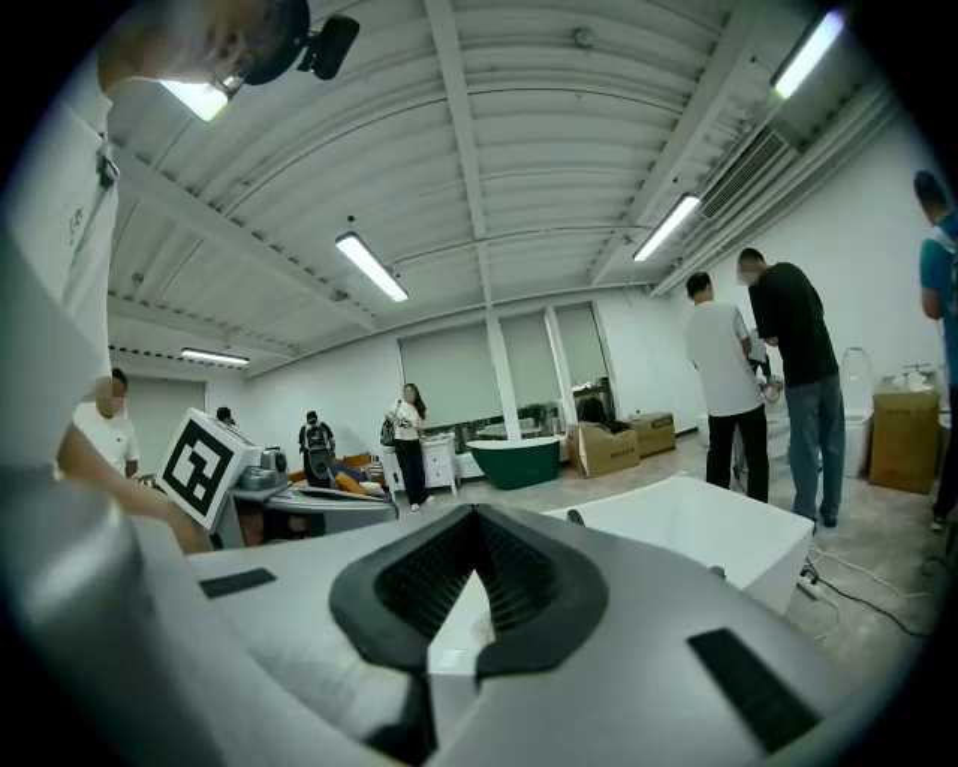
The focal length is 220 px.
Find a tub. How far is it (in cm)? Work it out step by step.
Location: (517, 465)
Edge pixels: (479, 466), (558, 461)
Size in pixels = √((558 − 479)² + (466 − 461)²) = 79 px
Physical size ≈ 102.1 cm
Distance from the camera = focal length × physical size / size in pixels = 220 × 102.1 / 79 = 284.3 cm
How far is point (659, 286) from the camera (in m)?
2.796
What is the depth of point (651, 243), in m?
1.855
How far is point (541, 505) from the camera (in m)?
2.151
